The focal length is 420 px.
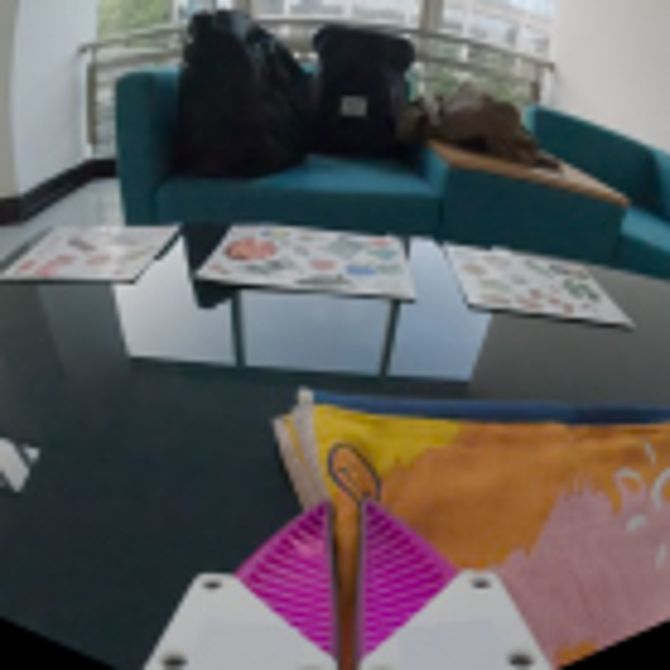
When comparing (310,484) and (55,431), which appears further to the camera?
(55,431)

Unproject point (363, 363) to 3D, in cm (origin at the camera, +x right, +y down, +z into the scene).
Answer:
(2.1, 2.1, 30.9)

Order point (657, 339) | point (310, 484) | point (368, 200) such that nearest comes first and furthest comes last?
1. point (310, 484)
2. point (657, 339)
3. point (368, 200)

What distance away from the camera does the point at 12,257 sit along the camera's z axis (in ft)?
1.42

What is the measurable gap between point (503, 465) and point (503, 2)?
10.460 ft

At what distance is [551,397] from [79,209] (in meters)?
2.62

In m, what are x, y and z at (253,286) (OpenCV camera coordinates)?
(-0.077, -0.045, 0.390)

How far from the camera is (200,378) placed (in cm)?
28.2

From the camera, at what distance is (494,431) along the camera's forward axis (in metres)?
0.24

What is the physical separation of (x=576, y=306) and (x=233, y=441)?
0.38m

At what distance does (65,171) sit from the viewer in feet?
7.68

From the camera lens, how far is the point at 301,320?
0.35 m

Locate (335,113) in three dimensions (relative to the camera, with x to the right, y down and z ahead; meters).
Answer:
(-0.001, -0.633, 1.088)

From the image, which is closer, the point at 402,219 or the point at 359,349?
the point at 359,349

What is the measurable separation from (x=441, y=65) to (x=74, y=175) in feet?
8.76

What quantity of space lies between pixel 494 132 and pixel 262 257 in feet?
2.23

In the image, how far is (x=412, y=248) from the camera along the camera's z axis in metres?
0.49

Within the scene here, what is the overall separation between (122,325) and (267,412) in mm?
162

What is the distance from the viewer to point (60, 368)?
27.3 centimetres

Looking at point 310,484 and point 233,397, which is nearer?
point 310,484

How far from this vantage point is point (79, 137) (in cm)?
242.2

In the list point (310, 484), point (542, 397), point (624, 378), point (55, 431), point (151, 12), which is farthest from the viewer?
point (151, 12)

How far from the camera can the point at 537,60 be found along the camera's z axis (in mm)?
2145
